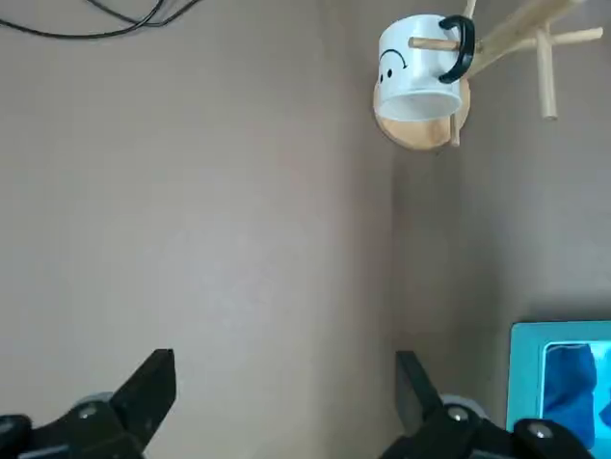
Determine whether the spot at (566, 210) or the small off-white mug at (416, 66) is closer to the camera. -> small off-white mug at (416, 66)
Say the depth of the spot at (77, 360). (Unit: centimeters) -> 62.9
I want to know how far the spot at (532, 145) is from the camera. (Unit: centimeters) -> 60.0
